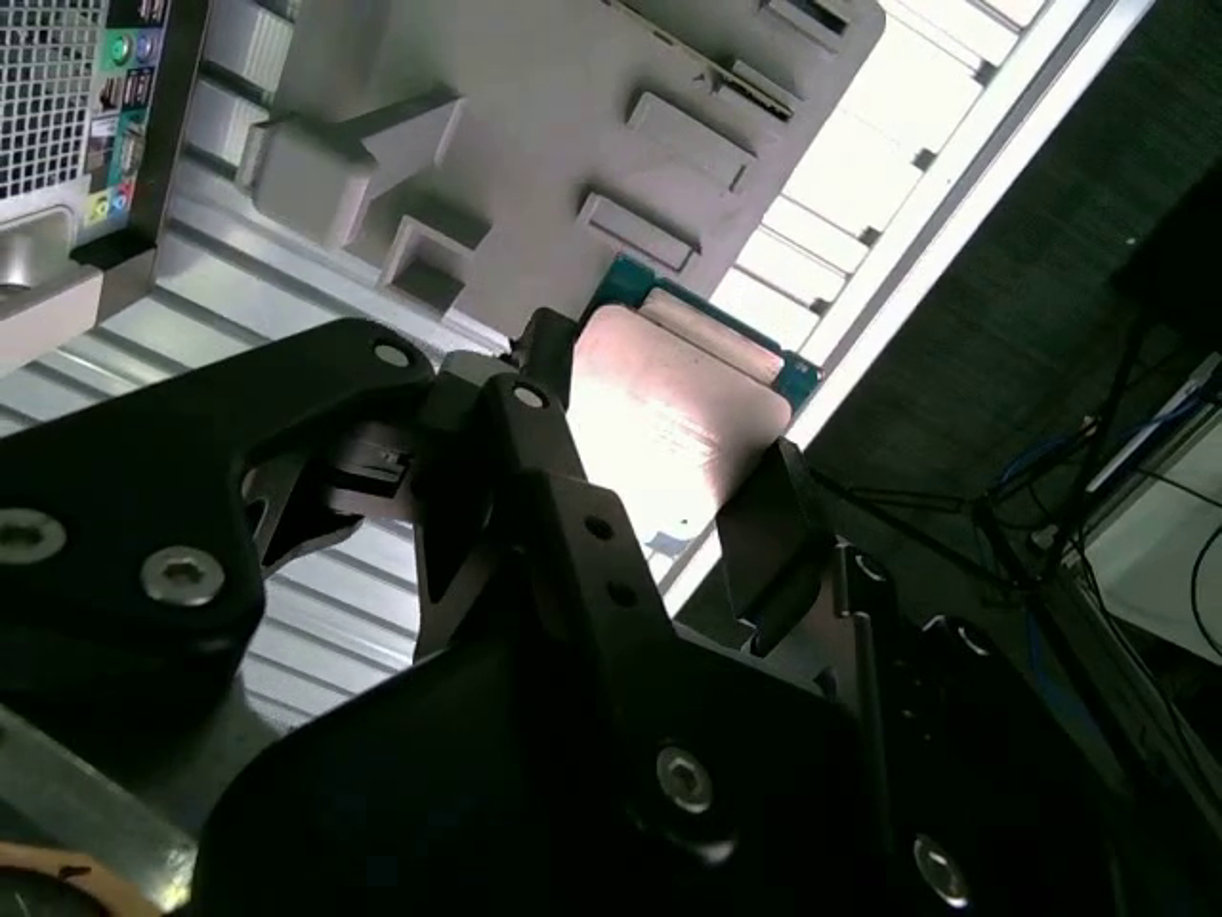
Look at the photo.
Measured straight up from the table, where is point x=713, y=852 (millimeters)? 324
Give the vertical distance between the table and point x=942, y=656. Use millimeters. 283
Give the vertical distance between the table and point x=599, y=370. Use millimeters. 231
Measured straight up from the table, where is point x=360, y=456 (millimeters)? 271
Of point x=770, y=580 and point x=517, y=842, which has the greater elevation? point x=517, y=842
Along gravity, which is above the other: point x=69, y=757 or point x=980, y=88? point x=69, y=757
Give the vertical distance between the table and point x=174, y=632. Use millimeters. 316
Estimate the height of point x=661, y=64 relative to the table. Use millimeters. 0
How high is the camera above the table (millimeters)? 359
